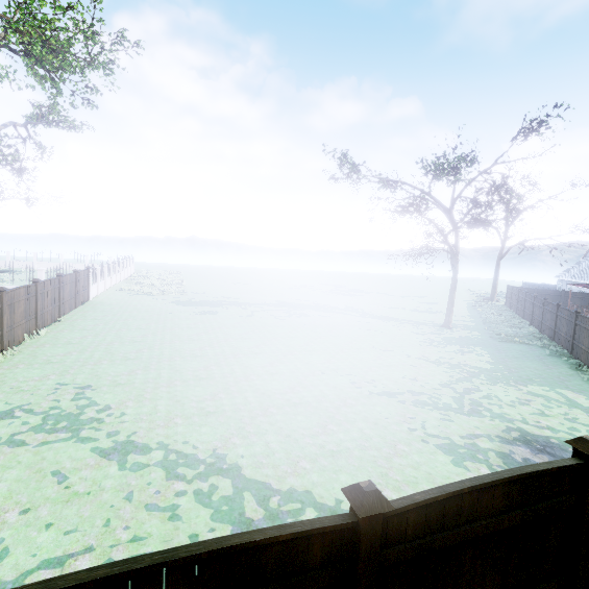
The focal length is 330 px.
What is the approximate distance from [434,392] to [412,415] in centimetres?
230

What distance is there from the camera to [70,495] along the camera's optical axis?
6.14m

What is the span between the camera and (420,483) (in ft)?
22.9

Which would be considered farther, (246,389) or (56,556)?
(246,389)

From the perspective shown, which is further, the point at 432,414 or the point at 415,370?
the point at 415,370

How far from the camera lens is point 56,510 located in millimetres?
5808

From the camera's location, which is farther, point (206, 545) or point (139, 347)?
point (139, 347)

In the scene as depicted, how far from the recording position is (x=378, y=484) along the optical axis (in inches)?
271

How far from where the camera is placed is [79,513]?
18.9ft

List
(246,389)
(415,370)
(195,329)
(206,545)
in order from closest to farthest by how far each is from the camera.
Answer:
(206,545) < (246,389) < (415,370) < (195,329)

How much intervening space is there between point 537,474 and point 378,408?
6.79 metres

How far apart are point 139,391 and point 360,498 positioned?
9.38m

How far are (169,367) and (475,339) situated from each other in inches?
707

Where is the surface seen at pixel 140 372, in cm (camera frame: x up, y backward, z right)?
(-273, -1195, -542)

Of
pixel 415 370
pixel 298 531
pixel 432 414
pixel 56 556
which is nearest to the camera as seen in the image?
pixel 298 531

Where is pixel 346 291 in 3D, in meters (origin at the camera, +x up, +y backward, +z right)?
(0.49, -45.94, 7.19)

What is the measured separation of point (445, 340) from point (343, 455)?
14484mm

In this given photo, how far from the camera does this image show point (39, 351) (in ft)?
44.2

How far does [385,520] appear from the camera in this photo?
3006 mm

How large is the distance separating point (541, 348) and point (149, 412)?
20.6 meters

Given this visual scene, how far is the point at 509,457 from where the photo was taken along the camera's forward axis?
26.5ft

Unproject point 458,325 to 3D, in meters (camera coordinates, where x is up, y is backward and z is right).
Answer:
(-2.33, -25.07, 12.33)

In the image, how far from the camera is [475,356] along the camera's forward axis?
1674cm
